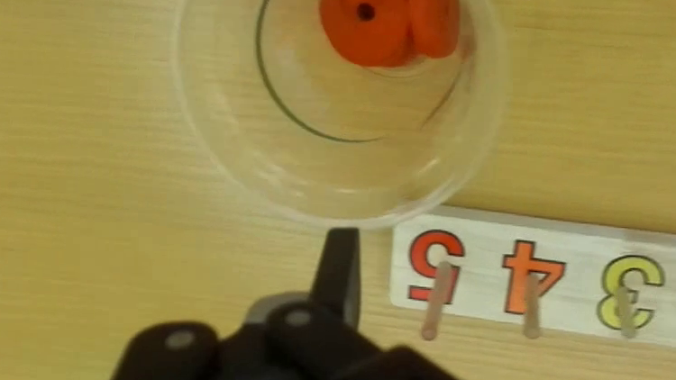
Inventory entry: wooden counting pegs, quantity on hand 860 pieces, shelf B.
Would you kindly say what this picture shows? It shows a dark gripper above a wood-grain surface with a clear container of orange-red pieces and a white board with numbers and pegs.
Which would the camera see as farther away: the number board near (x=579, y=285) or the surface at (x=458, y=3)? the number board near (x=579, y=285)
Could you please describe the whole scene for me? A clear round container with orange-red pieces inside sits on a light wood-grain surface. Beside it is a white board with colourful numbers and upright pegs, seen upside down. Dark gripper parts reach in from the bottom of the view.
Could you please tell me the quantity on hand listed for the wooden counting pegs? 860 pieces
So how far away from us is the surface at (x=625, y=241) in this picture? about 285 millimeters
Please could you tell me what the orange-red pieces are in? The orange-red pieces are in a clear round container.
